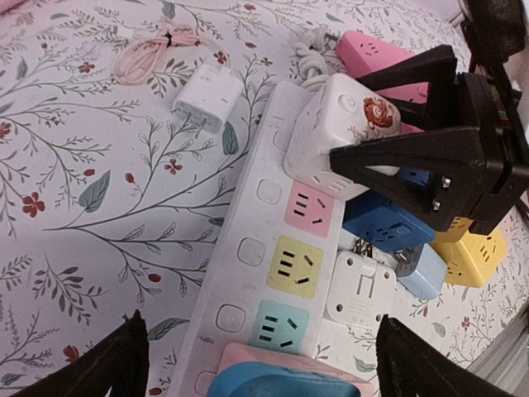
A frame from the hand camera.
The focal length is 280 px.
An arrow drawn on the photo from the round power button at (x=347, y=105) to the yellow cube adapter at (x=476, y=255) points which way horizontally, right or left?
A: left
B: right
B
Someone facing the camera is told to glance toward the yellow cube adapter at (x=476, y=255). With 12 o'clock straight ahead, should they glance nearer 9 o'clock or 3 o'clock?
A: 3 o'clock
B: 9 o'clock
B
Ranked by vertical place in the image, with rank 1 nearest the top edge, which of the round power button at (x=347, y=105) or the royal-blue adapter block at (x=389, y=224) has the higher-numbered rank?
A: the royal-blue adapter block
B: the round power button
A
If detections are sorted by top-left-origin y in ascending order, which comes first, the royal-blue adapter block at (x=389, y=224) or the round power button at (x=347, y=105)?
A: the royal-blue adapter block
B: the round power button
B
